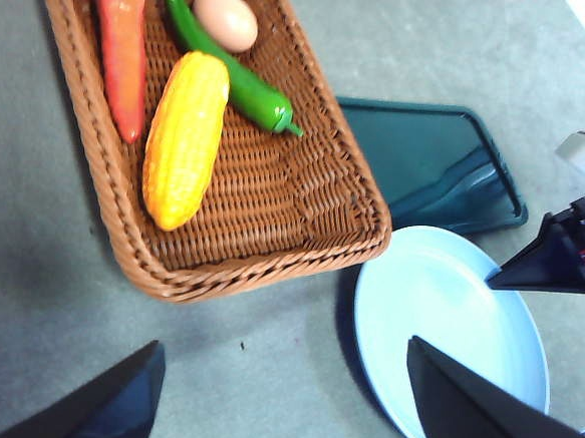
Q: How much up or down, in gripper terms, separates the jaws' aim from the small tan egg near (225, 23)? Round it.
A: Up 11 cm.
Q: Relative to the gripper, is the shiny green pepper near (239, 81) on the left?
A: Yes.
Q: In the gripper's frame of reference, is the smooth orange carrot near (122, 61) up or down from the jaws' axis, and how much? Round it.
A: Up 8 cm.
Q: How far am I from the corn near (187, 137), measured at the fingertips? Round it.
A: 21 cm.
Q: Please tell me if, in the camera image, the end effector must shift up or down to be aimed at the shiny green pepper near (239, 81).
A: Up.
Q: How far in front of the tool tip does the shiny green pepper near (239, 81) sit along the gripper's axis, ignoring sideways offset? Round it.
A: 29 cm.
